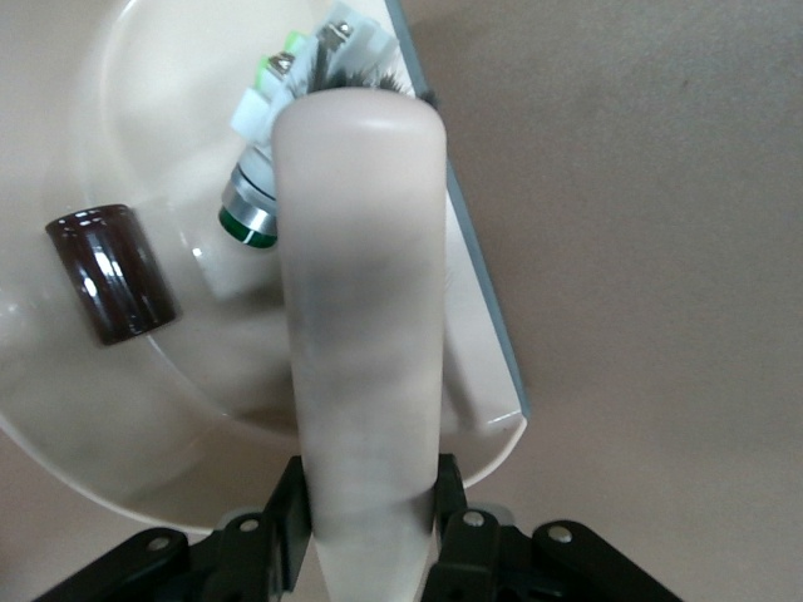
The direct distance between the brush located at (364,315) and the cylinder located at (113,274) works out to 13.3 centimetres.
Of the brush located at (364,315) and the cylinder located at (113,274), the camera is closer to the brush.
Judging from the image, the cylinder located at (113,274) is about 5.4 centimetres long.
